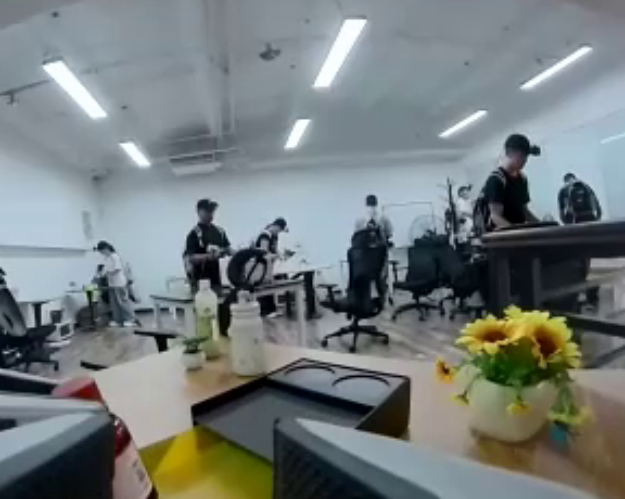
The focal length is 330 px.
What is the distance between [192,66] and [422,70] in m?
3.365

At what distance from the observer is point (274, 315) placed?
16.184 feet

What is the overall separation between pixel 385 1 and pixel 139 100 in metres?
3.297

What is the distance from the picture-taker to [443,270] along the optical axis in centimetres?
430.8

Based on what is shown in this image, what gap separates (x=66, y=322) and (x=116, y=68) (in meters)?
3.764

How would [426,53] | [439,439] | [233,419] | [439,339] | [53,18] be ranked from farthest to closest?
[426,53] > [439,339] > [53,18] > [439,439] > [233,419]

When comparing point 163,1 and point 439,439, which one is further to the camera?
point 163,1

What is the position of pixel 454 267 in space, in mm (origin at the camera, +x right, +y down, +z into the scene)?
(1766, 216, 4194)

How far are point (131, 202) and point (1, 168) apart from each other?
248.3 cm

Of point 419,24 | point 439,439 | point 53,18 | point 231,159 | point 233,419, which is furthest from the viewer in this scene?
point 231,159

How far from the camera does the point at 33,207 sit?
3.446m

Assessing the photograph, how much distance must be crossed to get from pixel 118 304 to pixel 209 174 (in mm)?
2792

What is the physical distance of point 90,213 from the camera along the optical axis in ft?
16.512

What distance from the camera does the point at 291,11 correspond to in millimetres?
3206

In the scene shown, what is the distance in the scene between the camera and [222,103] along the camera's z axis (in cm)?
460.3

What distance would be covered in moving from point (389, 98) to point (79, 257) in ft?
19.759

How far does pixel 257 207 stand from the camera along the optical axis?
5.663 m

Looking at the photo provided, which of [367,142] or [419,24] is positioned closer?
[419,24]

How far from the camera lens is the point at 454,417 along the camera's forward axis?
0.495m

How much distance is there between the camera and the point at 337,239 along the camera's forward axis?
5.775 metres

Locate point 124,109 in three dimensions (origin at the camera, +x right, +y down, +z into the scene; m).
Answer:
(-2.524, -2.057, 3.915)

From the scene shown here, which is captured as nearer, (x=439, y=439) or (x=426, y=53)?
(x=439, y=439)

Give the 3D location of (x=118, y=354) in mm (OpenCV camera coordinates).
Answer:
(-2081, 1192, 3066)
